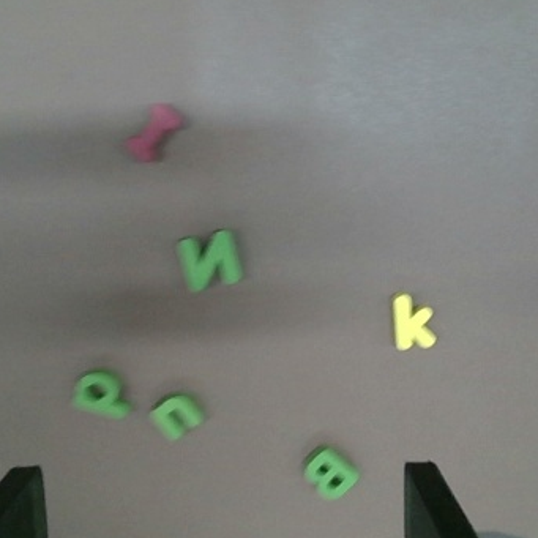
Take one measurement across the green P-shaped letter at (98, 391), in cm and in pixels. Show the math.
True size ≈ 2.8 cm
Edges: (76, 385), (121, 397)
Size in the image = √((121 − 76)² + (397 − 385)²) = 47 px
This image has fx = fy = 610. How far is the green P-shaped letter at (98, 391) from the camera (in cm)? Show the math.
Distance = focal length × true size ÷ size in the image = 610 × 2.8 ÷ 47 = 36.3 cm
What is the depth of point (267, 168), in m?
0.346
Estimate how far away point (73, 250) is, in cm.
35.3
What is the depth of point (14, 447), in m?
0.378
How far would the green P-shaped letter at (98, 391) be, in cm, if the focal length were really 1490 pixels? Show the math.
Distance = focal length × true size ÷ size in the image = 1490 × 2.8 ÷ 47 = 88.8 cm
